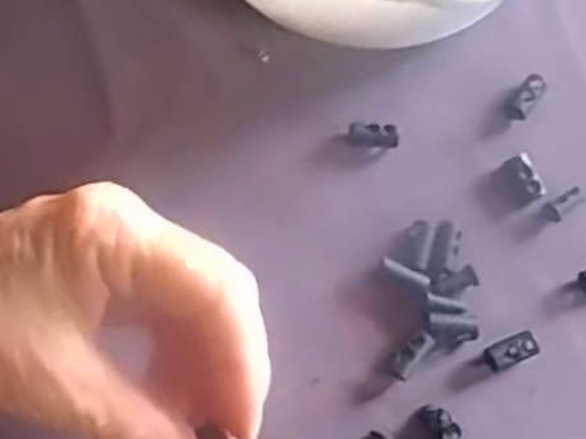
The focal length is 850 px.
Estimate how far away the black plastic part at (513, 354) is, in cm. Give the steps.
Opposite edges: (482, 364), (536, 339)
Real span ≈ 2.1 cm
Apparent span = √((536 − 482)² + (364 − 339)²) = 60 px
Depth = focal length × real span ÷ apparent span = 850 × 2.1 ÷ 60 = 29.8 cm
